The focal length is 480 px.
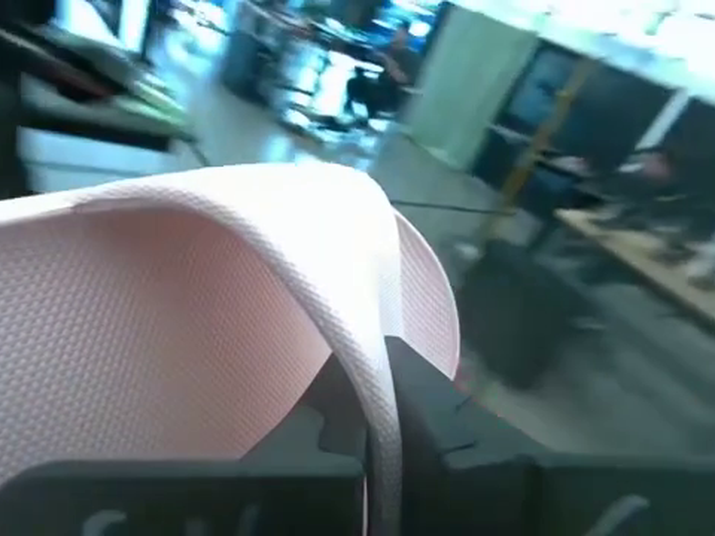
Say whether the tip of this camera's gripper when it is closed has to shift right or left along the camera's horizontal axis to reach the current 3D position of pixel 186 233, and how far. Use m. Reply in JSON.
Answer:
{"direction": "left", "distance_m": 0.046}

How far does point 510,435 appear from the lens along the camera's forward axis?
0.214 ft

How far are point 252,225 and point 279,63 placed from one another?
4678 millimetres

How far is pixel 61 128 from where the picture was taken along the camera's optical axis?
0.896 metres

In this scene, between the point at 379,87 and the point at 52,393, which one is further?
the point at 379,87

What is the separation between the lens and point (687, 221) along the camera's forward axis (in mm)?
2536

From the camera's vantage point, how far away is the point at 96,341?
0.117 meters

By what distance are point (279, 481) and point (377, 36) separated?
15.363 feet

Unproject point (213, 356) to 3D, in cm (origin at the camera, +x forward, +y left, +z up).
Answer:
(13.5, 4.1, -2.5)

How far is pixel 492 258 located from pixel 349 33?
2770 mm

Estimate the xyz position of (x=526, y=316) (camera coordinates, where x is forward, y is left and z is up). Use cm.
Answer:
(233.2, -79.3, -23.0)

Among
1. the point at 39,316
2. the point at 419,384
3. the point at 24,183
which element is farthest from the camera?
the point at 24,183

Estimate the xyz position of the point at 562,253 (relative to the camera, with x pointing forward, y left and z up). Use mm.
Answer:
(2499, -1025, 70)

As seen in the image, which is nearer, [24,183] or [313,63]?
[24,183]

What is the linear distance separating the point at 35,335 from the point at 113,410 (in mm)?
27

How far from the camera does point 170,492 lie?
0.112 feet

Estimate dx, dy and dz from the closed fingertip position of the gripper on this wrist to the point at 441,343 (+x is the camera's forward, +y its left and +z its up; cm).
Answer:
(5.5, -2.5, -0.6)

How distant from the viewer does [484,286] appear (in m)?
2.443

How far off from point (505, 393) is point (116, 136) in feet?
6.454

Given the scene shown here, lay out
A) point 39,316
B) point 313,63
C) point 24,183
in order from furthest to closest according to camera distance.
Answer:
1. point 313,63
2. point 24,183
3. point 39,316

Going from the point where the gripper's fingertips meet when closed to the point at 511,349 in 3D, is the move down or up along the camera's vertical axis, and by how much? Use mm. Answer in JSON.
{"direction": "down", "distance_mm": 376}

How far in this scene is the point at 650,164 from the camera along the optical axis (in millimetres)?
2587

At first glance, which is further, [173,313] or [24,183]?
[24,183]

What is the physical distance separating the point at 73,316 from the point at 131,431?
35 mm

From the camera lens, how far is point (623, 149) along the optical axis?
2.652 m

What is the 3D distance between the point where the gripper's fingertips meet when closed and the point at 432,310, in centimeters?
5.9

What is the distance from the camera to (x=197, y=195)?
8.8 centimetres
